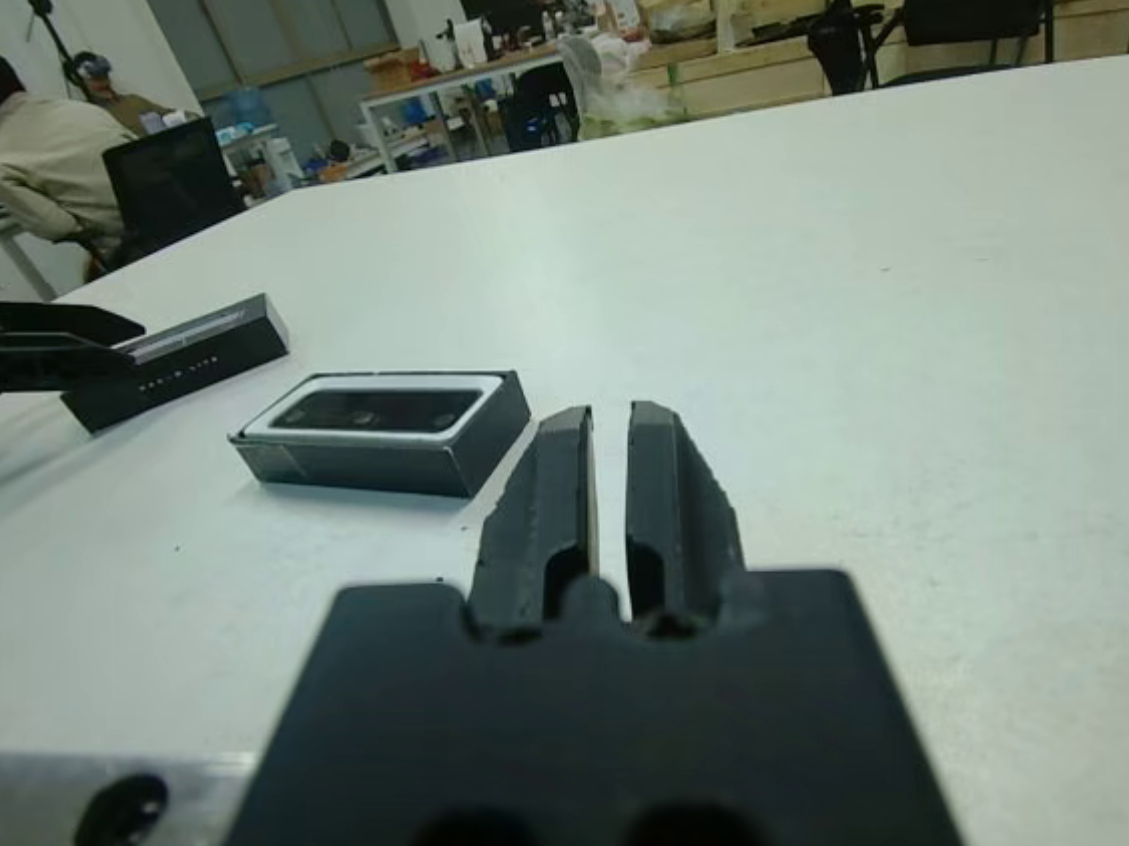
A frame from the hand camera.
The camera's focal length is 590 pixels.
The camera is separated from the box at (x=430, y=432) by 0.201 m.
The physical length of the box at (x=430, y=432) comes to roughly 0.114 m.
